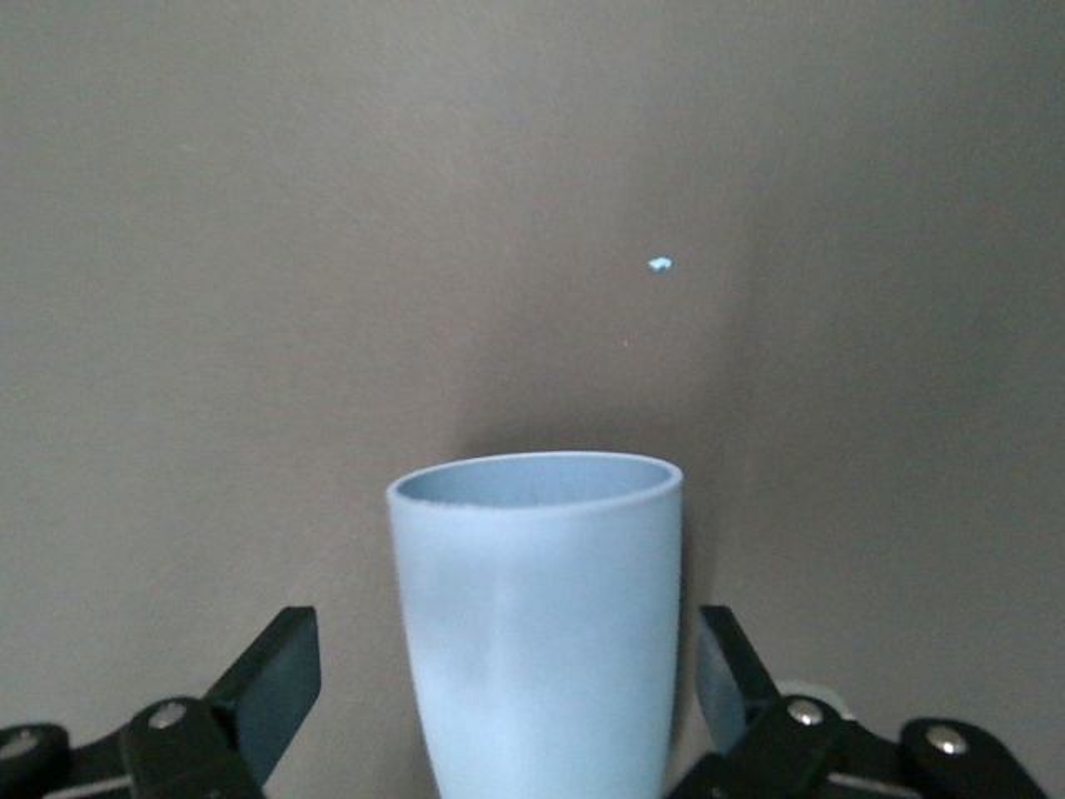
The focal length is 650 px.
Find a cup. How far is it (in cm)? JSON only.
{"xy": [538, 558], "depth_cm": 16.0}
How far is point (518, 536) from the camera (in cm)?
15.9
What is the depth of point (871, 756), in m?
0.10
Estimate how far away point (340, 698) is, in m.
0.22
